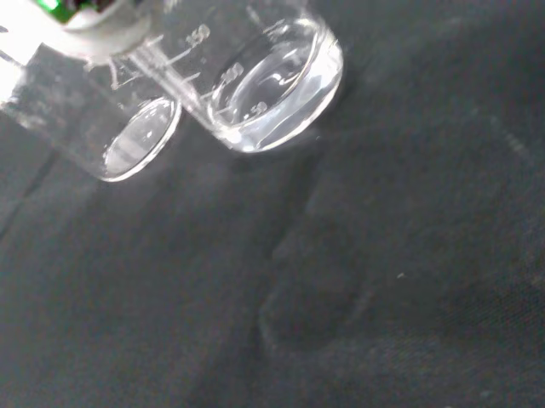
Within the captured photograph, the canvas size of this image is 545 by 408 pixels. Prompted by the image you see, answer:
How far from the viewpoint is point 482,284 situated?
0.402 ft

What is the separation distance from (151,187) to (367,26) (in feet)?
0.395

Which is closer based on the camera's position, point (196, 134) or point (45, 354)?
point (45, 354)

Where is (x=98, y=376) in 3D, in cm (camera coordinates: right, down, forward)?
(-6.3, 6.2, 18.9)

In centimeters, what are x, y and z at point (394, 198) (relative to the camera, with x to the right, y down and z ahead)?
(3.5, -0.2, 15.3)

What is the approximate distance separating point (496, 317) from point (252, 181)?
0.352 feet

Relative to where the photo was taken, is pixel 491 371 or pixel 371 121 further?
pixel 371 121

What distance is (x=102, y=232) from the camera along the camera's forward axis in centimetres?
24.9

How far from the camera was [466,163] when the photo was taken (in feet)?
0.477

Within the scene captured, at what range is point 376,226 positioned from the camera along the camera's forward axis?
0.151 metres

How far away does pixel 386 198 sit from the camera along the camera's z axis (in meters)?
0.155

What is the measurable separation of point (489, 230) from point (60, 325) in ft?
0.583

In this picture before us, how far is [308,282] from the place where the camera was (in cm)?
15.4

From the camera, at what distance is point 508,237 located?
0.411ft

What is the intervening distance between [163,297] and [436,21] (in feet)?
0.463

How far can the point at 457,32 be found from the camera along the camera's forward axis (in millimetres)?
179

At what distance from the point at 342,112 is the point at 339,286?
0.073 m

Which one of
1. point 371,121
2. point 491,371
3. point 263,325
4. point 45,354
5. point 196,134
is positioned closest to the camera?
point 491,371

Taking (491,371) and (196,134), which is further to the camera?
(196,134)

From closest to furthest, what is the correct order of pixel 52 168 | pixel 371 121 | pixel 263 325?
pixel 263 325, pixel 371 121, pixel 52 168

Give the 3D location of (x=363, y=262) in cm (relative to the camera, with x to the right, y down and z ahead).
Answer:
(2.5, 1.6, 14.7)

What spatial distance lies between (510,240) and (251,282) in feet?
0.260

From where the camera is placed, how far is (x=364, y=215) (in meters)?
0.157
